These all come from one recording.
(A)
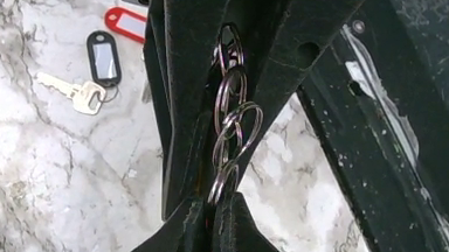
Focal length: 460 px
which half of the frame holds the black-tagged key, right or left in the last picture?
left
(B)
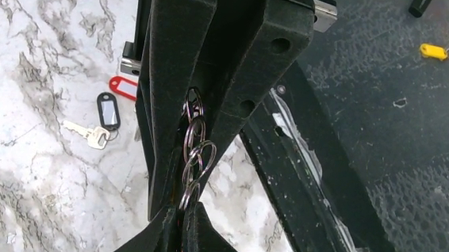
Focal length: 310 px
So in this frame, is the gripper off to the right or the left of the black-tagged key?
right
